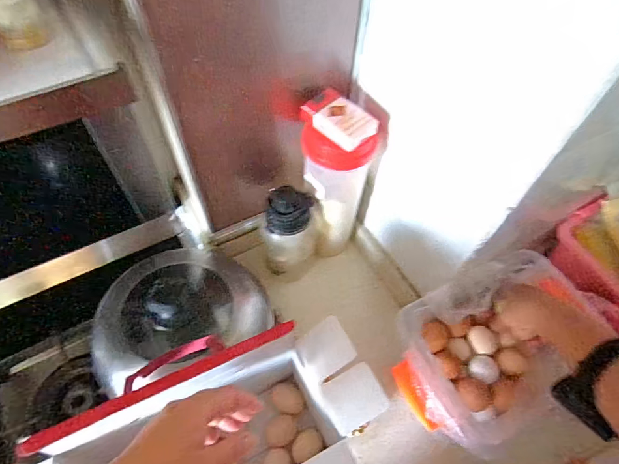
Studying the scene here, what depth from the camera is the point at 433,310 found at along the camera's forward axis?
0.50 metres

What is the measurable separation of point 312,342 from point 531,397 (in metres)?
0.34

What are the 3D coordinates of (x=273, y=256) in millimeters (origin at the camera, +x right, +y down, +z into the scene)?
(-58, 40, 610)

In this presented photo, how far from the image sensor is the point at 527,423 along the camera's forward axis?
1.695 ft

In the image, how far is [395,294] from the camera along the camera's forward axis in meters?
0.66

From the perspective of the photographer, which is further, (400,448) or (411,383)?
(400,448)

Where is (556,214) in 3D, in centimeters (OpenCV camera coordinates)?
(43.2, -3.2, 65.1)

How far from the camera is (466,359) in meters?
0.55

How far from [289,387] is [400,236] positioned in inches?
11.18

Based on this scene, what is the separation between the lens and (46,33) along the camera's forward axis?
327 mm

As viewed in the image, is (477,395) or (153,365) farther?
(477,395)

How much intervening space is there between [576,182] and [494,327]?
302mm

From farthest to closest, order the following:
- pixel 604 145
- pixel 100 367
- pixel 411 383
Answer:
pixel 604 145 → pixel 100 367 → pixel 411 383

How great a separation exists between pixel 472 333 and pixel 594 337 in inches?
6.09

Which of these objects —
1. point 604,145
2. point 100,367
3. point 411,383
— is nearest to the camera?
point 411,383

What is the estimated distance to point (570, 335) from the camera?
0.51 meters

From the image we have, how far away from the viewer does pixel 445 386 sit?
0.45 metres

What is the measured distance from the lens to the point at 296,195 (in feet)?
1.85

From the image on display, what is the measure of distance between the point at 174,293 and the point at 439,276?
15.20 inches

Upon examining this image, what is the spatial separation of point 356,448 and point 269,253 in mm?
312

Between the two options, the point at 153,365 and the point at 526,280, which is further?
the point at 526,280

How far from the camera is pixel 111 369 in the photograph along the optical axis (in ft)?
1.66

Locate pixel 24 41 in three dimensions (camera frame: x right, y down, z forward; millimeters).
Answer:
(-230, -154, 315)
